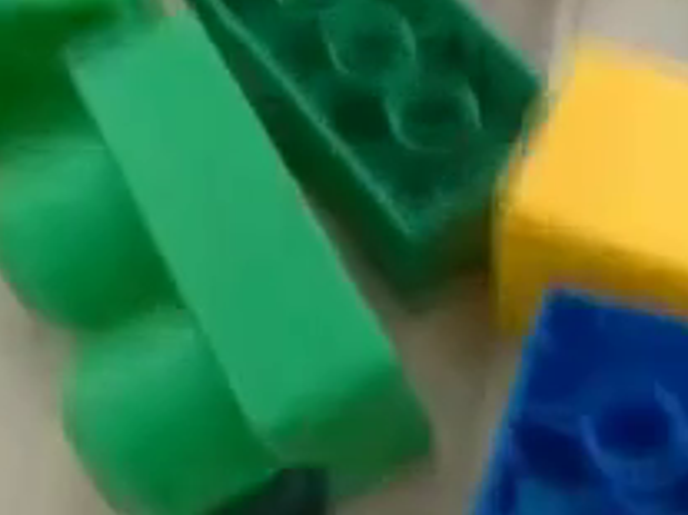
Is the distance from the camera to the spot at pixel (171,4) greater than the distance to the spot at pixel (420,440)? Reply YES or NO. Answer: YES
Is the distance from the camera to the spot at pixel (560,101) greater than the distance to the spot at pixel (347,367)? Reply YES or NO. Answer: YES
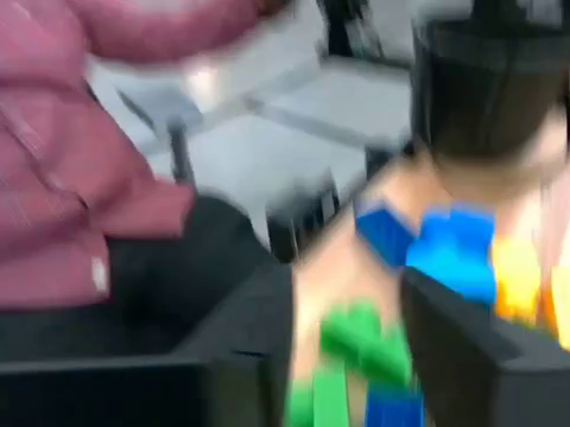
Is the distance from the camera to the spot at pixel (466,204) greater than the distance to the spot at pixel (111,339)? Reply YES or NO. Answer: NO
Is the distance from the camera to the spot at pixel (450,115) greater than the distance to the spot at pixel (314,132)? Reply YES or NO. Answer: NO
